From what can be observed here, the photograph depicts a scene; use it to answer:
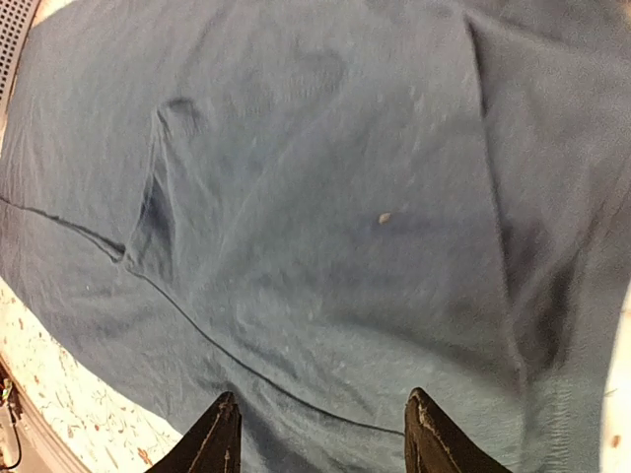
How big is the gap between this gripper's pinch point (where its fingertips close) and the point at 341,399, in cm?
6.1

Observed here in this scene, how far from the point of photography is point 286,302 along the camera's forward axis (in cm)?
15.5

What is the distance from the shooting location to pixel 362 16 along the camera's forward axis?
14.0 centimetres

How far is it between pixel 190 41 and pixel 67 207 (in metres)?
0.18

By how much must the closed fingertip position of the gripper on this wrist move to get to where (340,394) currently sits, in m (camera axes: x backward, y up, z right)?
(-0.055, -0.024, 0.010)

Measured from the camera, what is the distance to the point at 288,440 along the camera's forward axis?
159mm

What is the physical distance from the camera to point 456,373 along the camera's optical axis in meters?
0.13

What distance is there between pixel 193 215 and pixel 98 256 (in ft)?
0.35

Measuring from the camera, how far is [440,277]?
13.0 cm

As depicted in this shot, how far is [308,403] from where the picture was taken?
154 millimetres

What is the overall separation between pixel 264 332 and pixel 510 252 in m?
0.12

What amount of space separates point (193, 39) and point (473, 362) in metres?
0.24

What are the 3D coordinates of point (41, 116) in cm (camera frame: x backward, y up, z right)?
(-27.9, 13.5, -31.6)

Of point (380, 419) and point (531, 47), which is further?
point (380, 419)

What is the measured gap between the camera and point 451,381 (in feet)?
0.42

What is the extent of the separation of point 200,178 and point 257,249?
0.05 metres

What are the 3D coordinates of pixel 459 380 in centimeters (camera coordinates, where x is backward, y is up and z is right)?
(-12.7, -6.3, 6.1)

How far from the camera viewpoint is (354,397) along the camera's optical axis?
0.477 ft

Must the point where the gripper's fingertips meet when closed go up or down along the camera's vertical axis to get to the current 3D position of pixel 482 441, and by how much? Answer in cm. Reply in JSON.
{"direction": "down", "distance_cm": 4.3}

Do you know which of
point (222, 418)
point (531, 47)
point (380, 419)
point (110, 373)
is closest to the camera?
point (222, 418)

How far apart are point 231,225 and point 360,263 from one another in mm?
69

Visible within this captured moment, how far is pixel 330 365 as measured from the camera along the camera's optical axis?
150 mm

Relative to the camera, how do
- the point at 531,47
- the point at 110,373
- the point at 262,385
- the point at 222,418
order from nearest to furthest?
the point at 222,418, the point at 531,47, the point at 262,385, the point at 110,373

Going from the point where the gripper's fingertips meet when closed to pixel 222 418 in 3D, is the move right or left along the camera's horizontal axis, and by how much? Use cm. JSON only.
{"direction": "left", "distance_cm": 2.6}

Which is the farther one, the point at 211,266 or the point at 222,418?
the point at 211,266

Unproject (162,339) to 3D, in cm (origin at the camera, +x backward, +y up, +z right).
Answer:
(-18.7, -6.5, -9.6)
